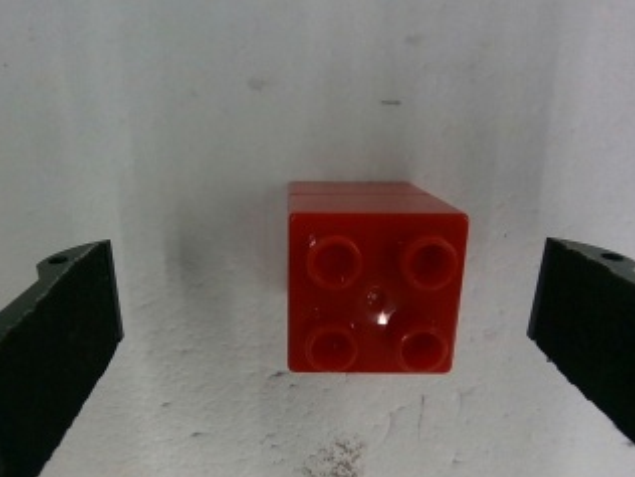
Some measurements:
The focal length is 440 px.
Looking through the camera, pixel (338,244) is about 7.4 centimetres away.
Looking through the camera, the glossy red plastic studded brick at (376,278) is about 7.8 centimetres away.
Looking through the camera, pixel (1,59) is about 10.1 centimetres away.
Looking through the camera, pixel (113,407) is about 12.7 centimetres away.
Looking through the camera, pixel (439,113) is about 11.2 centimetres away.
